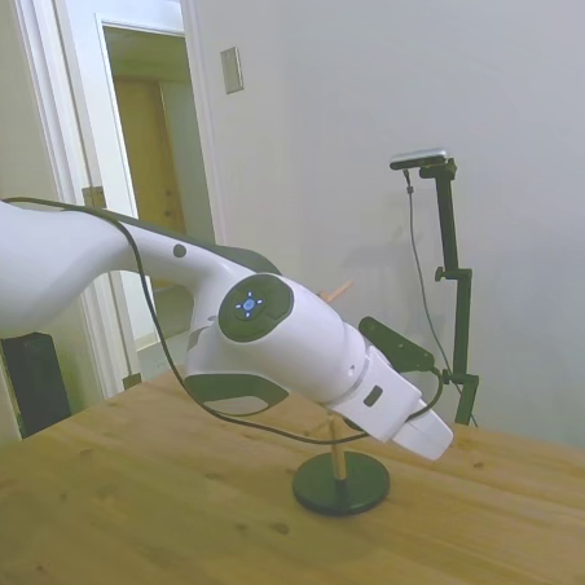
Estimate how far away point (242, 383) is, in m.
0.465
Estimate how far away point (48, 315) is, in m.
0.412
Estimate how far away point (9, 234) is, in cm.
38.0
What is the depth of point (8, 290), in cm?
37.7
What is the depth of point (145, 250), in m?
0.493
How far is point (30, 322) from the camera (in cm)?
40.4
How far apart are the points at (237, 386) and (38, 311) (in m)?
0.183
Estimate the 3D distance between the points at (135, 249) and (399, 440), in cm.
31.4
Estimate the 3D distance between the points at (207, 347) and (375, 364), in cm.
16.5
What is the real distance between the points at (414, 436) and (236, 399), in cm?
17.6
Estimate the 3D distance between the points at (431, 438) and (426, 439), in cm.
0.6
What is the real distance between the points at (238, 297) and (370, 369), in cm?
15.4
